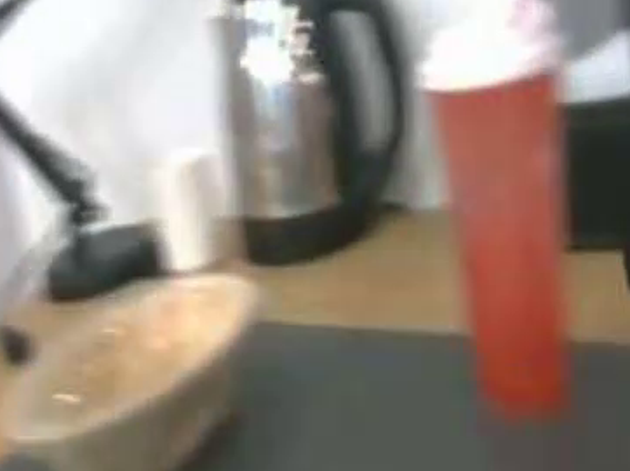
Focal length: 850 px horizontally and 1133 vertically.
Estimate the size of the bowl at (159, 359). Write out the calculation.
Real size ≈ 19.3 cm
Edge pixels: (50, 468), (241, 278)
Size in pixels = √((241 − 50)² + (468 − 278)²) = 269 px
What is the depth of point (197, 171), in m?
0.938
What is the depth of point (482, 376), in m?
0.568
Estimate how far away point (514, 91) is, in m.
0.493
